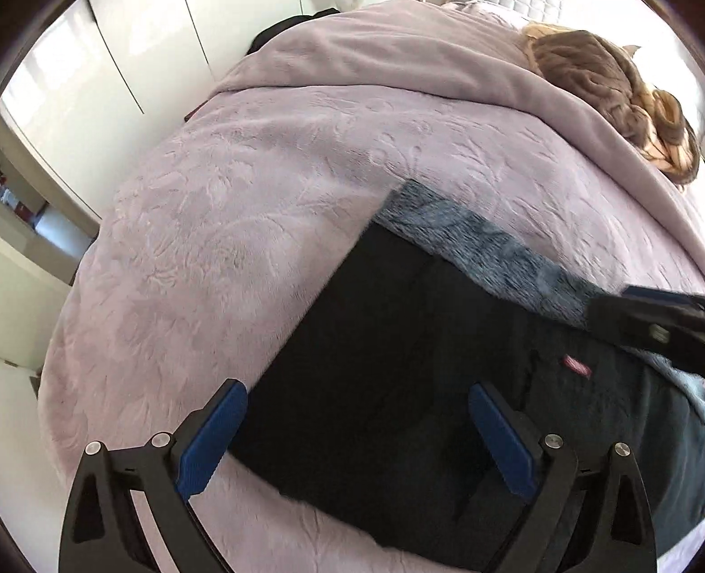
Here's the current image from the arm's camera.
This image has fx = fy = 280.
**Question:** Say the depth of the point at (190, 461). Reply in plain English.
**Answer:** Estimated at 0.059 m.

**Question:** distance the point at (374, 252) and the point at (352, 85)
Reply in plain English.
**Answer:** Around 0.216 m, point to point.

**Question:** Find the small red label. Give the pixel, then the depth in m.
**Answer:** (578, 368), 0.104 m

